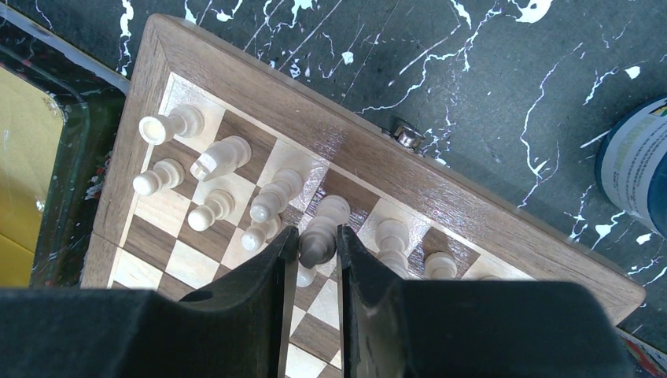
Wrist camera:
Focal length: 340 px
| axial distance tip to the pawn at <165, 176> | 41 mm |
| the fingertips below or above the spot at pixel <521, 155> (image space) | below |
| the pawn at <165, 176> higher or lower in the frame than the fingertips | higher |
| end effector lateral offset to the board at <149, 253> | 110 mm to the left |
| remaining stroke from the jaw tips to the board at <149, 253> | 28 mm |
